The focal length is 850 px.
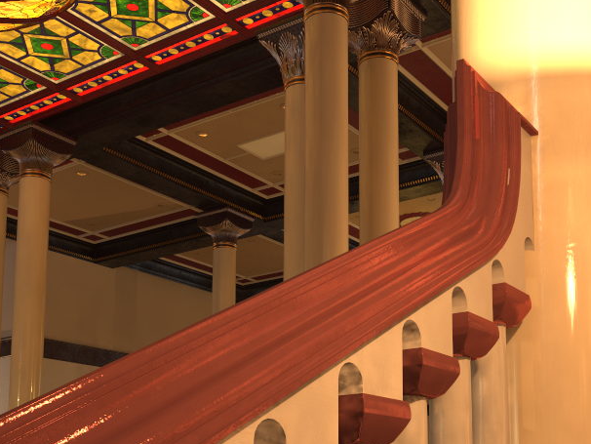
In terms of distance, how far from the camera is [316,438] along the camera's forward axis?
77 cm

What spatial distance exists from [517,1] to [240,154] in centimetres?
1071

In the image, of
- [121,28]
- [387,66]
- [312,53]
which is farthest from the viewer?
[121,28]

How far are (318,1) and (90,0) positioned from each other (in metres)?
2.58

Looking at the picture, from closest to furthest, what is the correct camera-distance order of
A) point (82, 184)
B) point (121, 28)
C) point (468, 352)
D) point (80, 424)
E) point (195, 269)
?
point (80, 424)
point (468, 352)
point (121, 28)
point (82, 184)
point (195, 269)

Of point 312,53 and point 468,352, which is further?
point 312,53

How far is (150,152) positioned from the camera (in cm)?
1194

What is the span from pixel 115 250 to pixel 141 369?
50.6ft

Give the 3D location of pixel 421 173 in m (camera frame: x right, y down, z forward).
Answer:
(1.78, -0.67, 12.27)

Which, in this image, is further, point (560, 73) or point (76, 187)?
point (76, 187)

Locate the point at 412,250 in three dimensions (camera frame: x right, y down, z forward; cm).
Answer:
(15, 3, 107)

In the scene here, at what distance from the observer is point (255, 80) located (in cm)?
954

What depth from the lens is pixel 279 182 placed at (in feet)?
42.9

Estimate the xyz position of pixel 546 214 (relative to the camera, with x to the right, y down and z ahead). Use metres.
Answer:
(0.40, -0.01, 1.35)

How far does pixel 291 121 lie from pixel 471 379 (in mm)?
7154

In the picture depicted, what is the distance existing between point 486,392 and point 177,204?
511 inches

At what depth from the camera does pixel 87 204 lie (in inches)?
552

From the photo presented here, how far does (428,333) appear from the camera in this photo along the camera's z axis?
994 millimetres

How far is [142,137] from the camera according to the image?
11638 millimetres

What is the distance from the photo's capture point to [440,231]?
1147 mm

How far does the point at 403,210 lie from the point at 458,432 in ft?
43.3

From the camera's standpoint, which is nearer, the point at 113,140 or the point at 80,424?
the point at 80,424

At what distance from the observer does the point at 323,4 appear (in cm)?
727
